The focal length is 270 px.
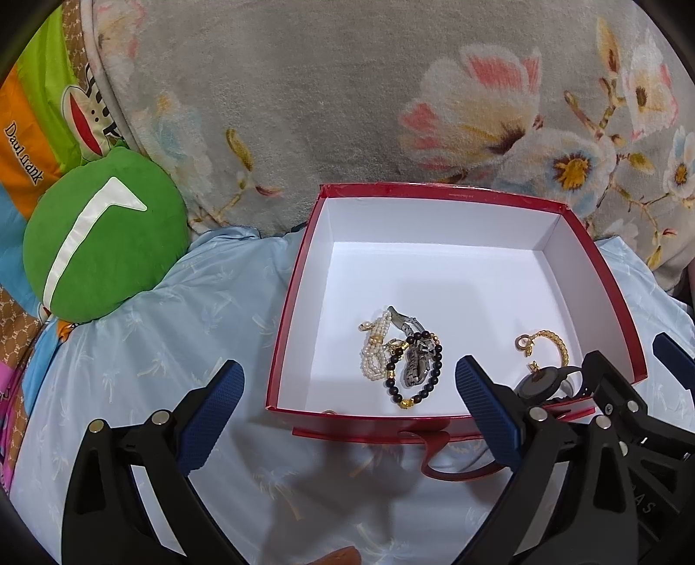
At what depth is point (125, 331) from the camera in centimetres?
29.3

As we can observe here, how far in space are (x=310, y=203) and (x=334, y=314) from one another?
19.0 cm

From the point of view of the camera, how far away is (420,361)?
233 millimetres

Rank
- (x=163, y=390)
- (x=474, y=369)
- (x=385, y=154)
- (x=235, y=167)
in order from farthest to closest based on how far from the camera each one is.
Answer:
(x=235, y=167) > (x=385, y=154) > (x=163, y=390) > (x=474, y=369)

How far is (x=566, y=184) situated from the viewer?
0.893ft

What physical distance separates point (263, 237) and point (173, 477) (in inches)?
17.35

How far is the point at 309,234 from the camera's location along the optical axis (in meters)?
0.249

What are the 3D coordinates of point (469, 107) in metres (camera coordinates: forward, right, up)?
(0.236, 0.140, 0.200)

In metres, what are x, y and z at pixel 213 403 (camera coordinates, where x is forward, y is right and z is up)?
(0.077, -0.047, -0.042)

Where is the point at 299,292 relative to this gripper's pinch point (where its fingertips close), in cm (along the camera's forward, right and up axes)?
(8.7, -3.9, 2.7)

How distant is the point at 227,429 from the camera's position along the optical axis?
207mm

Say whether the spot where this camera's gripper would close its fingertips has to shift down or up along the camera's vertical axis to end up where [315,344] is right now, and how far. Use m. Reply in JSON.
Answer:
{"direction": "down", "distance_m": 0.028}

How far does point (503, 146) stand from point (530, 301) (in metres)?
0.199

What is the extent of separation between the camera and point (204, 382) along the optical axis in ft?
0.799

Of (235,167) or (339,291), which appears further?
(235,167)

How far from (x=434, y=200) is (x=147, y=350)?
40.7 cm

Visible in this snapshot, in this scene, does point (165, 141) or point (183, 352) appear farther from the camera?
point (165, 141)

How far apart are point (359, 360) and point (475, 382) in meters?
0.171

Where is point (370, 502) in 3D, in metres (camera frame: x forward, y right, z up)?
(0.159, 0.018, -0.176)

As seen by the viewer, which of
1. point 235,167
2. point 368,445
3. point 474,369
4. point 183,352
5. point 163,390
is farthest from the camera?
point 235,167

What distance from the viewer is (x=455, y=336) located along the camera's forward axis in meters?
0.259

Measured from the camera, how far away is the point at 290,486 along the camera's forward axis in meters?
0.170

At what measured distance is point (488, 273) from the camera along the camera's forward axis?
1.005ft

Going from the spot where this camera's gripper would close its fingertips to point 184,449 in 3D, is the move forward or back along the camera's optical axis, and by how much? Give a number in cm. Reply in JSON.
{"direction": "back", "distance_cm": 7.5}

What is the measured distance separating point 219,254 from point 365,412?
319mm

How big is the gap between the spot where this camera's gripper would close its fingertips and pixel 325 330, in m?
0.146

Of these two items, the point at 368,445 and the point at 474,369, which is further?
the point at 368,445
